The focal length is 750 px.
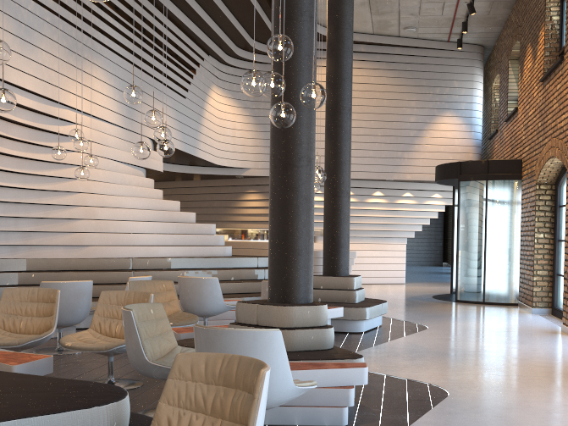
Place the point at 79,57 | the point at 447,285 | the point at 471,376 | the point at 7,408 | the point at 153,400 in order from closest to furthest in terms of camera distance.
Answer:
the point at 7,408, the point at 153,400, the point at 471,376, the point at 79,57, the point at 447,285

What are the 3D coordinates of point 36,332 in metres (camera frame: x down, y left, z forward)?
(1.04, 2.14, 6.57)

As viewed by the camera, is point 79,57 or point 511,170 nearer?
point 79,57

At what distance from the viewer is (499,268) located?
14.0 meters

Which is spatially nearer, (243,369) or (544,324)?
(243,369)

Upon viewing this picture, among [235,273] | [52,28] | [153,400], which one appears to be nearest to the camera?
[153,400]

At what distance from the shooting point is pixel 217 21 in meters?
15.6

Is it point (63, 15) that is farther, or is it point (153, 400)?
point (63, 15)

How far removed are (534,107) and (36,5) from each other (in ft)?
26.8

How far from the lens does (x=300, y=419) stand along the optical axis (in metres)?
4.87

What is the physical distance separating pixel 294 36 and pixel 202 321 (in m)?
4.85

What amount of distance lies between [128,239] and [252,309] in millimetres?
5346

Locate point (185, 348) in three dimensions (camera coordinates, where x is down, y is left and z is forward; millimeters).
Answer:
(992, 717, 5454)

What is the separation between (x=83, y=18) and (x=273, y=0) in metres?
5.11

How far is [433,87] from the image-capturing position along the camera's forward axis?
1869cm

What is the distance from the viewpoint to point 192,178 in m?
19.6

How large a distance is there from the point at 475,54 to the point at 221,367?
17.1m

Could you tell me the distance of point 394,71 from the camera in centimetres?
1861

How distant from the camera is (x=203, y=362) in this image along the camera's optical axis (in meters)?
3.12

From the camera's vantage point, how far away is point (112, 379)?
6194 millimetres

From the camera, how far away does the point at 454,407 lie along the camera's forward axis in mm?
5388

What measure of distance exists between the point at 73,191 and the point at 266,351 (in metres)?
7.06

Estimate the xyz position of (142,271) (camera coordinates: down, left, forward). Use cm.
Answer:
(84, 200, 1069)
